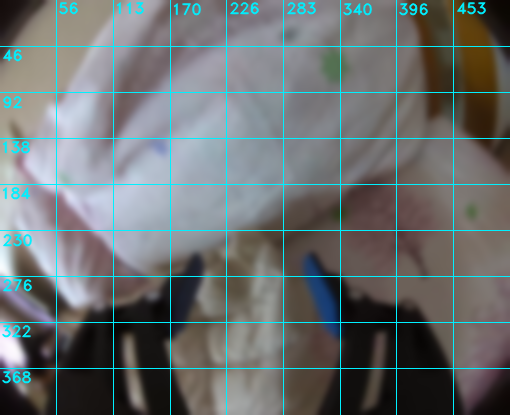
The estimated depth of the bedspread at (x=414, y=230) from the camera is 16.7 cm.
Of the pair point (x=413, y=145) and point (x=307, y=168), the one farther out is point (x=413, y=145).
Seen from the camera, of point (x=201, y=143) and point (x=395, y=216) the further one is point (x=395, y=216).
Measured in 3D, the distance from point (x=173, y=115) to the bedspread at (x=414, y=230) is 25.3 cm.
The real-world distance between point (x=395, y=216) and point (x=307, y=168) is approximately 14.6 cm.
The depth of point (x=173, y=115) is 10.3 cm.
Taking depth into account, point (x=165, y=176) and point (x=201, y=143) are 4.3 cm apart.
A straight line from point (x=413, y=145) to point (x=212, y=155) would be 22.4 cm long.
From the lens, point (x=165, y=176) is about 13.8 cm away.
